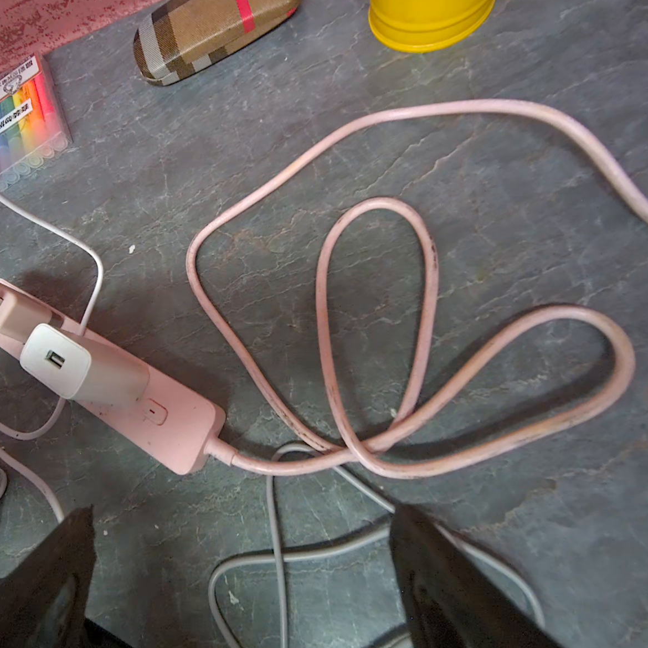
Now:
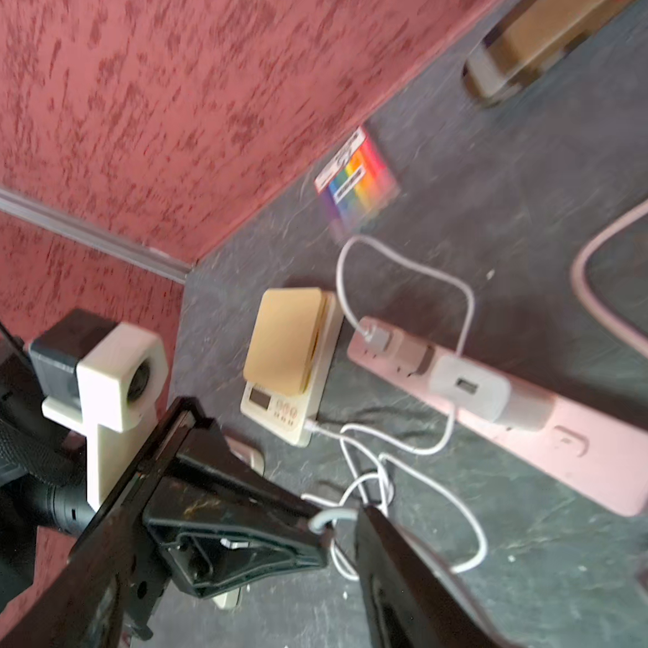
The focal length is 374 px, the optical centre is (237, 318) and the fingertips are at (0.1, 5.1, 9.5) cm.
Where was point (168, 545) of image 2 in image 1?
out of view
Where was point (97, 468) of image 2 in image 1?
out of view
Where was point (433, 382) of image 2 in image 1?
[24, 356]
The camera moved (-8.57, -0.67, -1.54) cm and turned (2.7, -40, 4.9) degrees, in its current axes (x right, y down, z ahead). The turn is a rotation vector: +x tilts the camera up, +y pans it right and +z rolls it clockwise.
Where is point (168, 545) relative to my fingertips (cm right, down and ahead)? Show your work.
In image 1: out of view, so can't triangulate
Estimated depth: about 17.3 cm
Right of the camera: about -3.2 cm
Down from the camera: about 9.8 cm
From the fingertips = (right, down, depth) - fingertips = (-3.2, 9.8, 17.3) - (0.1, 5.1, 9.5) = (-3.3, 4.7, 7.8) cm
Between the fingers? no
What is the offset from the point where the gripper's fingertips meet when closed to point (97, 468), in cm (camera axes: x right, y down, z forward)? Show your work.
In image 1: out of view, so can't triangulate
Estimated depth: about 17.0 cm
Right of the camera: about -6.4 cm
Down from the camera: about 6.4 cm
From the fingertips = (right, down, depth) - fingertips = (-6.4, 6.4, 17.0) - (0.1, 5.1, 9.5) = (-6.5, 1.3, 7.5) cm
Between the fingers? no
